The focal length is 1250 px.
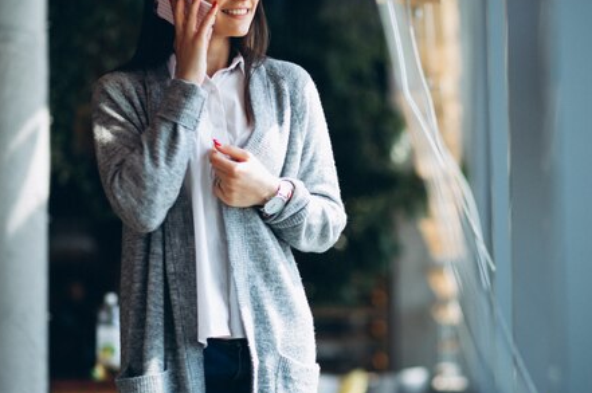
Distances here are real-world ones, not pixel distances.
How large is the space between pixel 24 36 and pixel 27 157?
41 centimetres

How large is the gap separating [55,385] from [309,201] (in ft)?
13.5

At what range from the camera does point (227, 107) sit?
1997 millimetres

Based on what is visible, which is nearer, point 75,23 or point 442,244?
point 75,23

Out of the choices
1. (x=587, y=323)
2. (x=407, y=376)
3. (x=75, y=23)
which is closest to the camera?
(x=587, y=323)

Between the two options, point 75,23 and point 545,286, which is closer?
point 545,286

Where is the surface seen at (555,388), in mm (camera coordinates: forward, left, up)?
(2937, -612, -454)

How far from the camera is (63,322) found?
7.18 metres

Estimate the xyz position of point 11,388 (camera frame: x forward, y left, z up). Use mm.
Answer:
(4120, 933, -629)

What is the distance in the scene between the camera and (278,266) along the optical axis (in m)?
1.91

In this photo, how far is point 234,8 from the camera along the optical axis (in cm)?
197

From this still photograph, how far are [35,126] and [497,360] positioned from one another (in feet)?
5.67

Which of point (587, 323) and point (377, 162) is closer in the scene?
point (587, 323)

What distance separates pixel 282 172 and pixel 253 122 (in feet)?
0.30

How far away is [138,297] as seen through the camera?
6.14 ft

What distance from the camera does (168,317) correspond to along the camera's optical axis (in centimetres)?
187

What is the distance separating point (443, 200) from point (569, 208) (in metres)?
3.40

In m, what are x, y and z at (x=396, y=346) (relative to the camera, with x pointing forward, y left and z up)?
(14.17, -1.14, -1.71)

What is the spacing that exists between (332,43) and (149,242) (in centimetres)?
786

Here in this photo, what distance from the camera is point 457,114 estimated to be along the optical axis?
885 centimetres

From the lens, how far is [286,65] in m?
2.05

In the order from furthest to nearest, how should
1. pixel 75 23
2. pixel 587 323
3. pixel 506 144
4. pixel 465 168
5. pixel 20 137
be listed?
pixel 465 168
pixel 75 23
pixel 20 137
pixel 506 144
pixel 587 323

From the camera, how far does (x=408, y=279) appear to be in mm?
14232
